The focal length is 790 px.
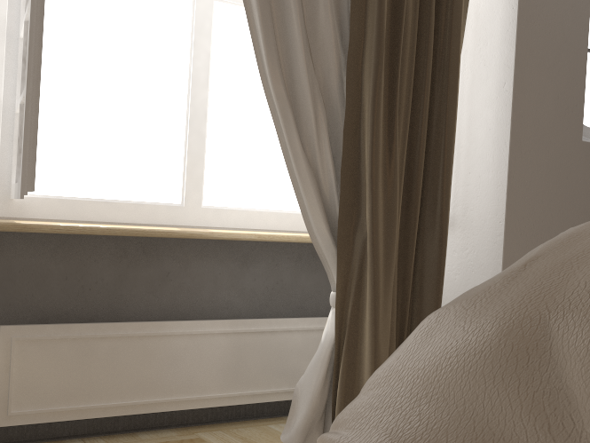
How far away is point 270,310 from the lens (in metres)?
3.42

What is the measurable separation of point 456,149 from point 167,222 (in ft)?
4.00

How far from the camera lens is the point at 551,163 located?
3025mm

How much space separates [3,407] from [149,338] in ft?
1.84

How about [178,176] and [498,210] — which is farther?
[178,176]

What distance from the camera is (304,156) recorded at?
8.62 ft

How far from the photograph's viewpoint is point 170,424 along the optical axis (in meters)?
3.19

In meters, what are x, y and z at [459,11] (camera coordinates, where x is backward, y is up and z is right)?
(-2.85, 0.76, 0.60)

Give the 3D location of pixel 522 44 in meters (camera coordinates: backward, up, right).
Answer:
(-2.92, 0.66, 0.85)

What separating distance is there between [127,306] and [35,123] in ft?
3.19

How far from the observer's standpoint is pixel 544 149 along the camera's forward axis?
300cm

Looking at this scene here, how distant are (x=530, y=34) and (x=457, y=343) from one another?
107 inches

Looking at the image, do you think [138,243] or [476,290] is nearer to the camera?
[476,290]

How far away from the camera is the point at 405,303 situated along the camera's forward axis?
284cm

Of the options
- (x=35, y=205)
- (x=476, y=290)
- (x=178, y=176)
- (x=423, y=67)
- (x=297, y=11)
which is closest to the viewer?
(x=476, y=290)

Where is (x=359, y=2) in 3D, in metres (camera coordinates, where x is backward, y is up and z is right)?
(-2.66, 0.74, 0.22)

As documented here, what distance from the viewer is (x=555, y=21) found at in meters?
3.01

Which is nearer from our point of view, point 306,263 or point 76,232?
point 76,232

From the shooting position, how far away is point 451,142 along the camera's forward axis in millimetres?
2826

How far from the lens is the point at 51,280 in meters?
2.93

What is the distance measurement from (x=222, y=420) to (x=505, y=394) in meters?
3.04

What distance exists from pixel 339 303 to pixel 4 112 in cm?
141

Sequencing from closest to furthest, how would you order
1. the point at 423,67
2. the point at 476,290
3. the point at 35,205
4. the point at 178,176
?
the point at 476,290
the point at 423,67
the point at 35,205
the point at 178,176
